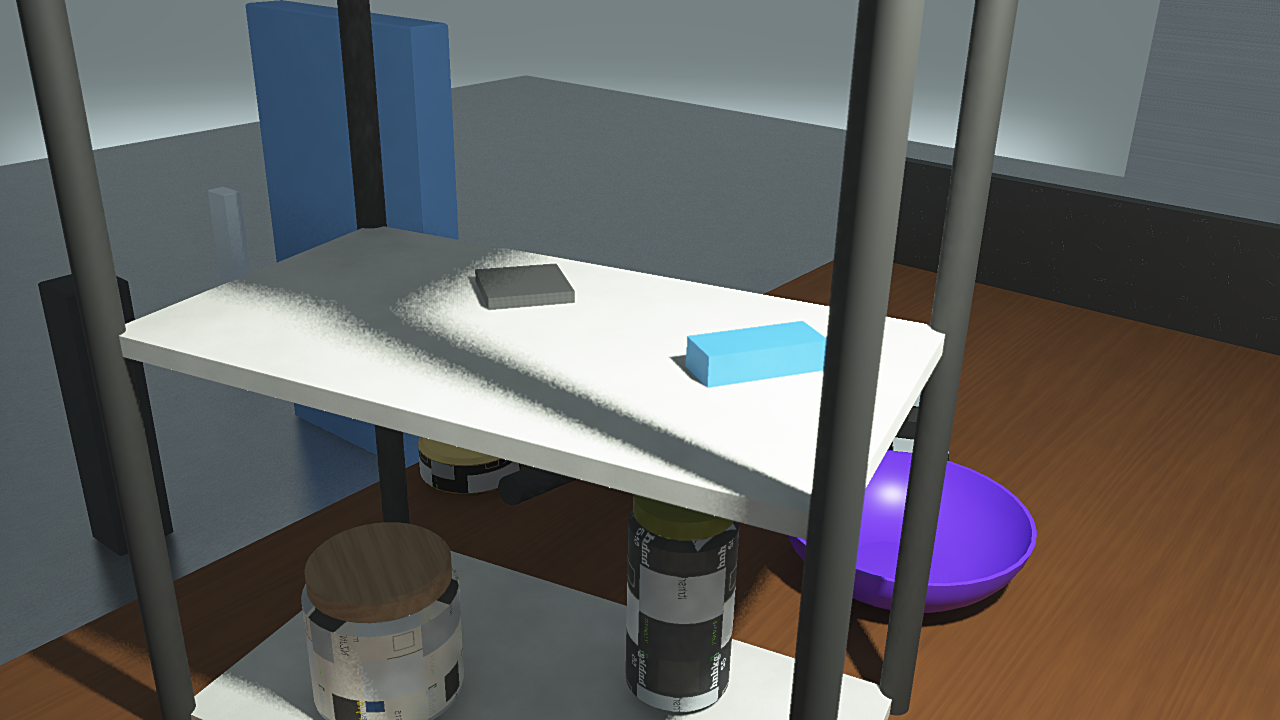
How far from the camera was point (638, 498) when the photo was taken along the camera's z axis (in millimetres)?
615

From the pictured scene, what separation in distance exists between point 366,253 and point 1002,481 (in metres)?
0.573

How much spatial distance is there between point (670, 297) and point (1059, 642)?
37.3 centimetres

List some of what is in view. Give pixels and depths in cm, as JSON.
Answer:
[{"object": "tile", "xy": [524, 286], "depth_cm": 60.2}]

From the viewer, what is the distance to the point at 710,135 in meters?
5.465

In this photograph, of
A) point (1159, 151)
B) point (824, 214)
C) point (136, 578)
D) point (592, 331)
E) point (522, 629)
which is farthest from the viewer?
point (824, 214)

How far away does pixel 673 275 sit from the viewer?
3.560 meters

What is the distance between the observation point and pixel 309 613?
0.611m

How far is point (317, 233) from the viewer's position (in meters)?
2.305

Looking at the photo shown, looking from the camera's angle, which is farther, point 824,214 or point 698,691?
point 824,214

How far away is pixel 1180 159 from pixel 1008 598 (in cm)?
336.9

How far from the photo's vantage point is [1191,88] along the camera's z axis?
11.715 feet

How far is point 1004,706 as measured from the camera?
0.682 metres

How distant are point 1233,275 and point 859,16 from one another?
1054 mm

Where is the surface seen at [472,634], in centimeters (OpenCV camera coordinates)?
(-11.0, 18.0, 71.7)

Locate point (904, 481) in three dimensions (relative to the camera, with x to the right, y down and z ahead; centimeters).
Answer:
(21.0, 9.6, 86.6)

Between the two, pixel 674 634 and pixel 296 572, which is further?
pixel 296 572

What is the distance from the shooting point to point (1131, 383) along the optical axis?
3.689 feet
